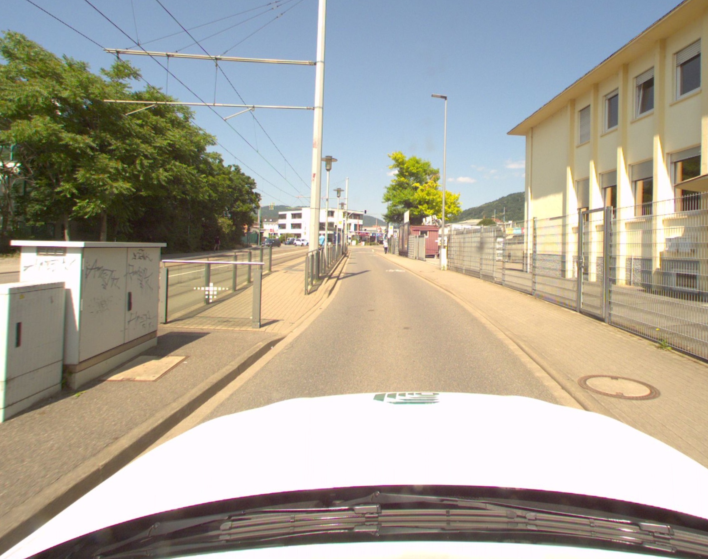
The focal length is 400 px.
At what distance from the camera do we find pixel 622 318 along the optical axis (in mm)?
6683

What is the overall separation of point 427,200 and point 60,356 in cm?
4793

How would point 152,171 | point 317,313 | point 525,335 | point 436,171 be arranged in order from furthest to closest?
point 436,171 → point 152,171 → point 317,313 → point 525,335

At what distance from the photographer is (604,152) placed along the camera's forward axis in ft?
41.9

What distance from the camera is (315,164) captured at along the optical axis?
13331 mm

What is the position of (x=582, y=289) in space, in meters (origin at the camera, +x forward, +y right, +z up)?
(7.80, 4.68, -0.21)

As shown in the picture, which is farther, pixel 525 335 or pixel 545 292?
pixel 545 292

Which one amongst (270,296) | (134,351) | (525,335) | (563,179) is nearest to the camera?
(134,351)

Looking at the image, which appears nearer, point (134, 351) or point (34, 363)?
point (34, 363)

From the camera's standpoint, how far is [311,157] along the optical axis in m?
13.4

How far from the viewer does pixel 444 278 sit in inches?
613

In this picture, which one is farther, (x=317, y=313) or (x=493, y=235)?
(x=493, y=235)

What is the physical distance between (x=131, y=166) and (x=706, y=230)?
25.9 m

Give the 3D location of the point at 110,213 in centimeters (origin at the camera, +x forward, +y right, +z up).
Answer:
(2618, -1454, 408)

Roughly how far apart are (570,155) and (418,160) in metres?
41.7

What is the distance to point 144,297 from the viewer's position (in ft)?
17.2

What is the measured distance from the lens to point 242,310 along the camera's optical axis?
28.1 ft

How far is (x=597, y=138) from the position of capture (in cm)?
1315

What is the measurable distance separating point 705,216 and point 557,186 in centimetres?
758

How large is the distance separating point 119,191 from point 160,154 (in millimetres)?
3469

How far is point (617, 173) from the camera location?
39.2ft

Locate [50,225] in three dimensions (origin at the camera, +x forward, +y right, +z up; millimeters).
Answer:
(31877, -21703, 4019)

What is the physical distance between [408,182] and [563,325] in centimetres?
4790
